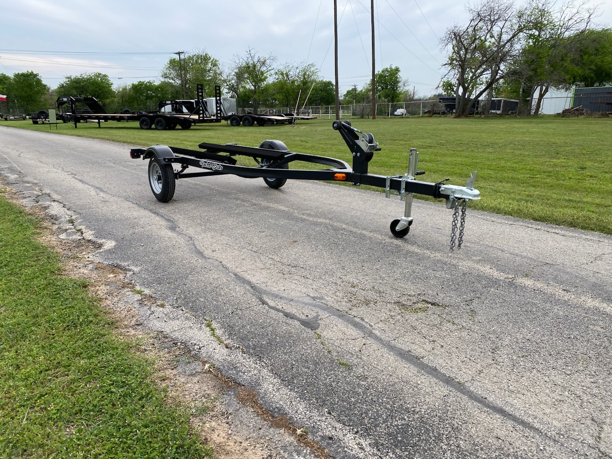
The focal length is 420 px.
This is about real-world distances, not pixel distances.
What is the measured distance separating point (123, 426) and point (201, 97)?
103 ft

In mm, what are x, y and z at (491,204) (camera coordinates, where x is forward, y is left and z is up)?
(7023, -3065, 407)

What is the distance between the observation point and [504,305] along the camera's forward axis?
3.58m

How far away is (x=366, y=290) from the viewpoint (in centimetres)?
389

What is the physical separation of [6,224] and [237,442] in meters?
5.25

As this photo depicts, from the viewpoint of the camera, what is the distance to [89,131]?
91.1 ft

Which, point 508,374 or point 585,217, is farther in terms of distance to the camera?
point 585,217

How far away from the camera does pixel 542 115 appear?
49688mm

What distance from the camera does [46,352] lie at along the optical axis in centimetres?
279

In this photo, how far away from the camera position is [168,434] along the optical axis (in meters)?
2.15

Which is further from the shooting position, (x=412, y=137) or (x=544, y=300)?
(x=412, y=137)

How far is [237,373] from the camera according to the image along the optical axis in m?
2.70

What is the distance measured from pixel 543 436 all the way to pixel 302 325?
1.69m

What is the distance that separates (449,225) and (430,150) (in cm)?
946

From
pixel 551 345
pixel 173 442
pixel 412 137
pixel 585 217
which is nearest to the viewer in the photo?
pixel 173 442

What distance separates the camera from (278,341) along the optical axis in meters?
3.06

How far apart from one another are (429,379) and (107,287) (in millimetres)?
2935

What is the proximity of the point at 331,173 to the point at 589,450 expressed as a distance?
12.7 ft

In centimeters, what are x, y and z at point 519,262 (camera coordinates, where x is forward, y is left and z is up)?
(452, -228, -35)

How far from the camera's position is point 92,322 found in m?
3.20

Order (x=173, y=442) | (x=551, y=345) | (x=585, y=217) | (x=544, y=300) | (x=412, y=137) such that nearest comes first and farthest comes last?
1. (x=173, y=442)
2. (x=551, y=345)
3. (x=544, y=300)
4. (x=585, y=217)
5. (x=412, y=137)

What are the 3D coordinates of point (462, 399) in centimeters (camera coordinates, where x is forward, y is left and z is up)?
(246, -91, -99)
